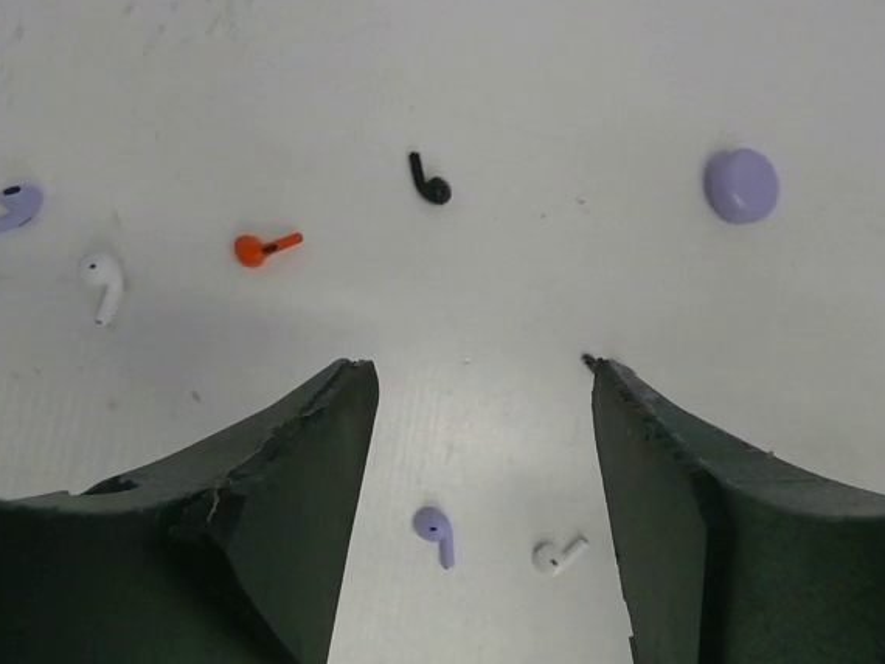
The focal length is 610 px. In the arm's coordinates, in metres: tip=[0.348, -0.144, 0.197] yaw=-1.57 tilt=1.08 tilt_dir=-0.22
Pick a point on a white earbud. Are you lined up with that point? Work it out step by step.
White earbud: pixel (100, 269)
Spot straight below the gripper: (351, 382)
Error right in the image ~ -0.117 m
Error up in the image ~ 0.048 m
Image right, in the arm's axes = (cos(yaw), sin(yaw)) = (cos(-1.57), sin(-1.57)) = (0.001, -1.000)
Image up, in the arm's axes = (-sin(yaw), cos(yaw)) = (1.000, 0.001)
Move = error right * image right + error up * image up = -0.117 * (0.001, -1.000) + 0.048 * (1.000, 0.001) = (0.048, 0.117) m
New position = tip + move = (0.348, -0.144) + (0.048, 0.117) = (0.396, -0.027) m
Length of the move = sqrt(0.048**2 + 0.117**2) = 0.126 m
Lined up (within 0.02 m)? 0.126 >= 0.02, so no
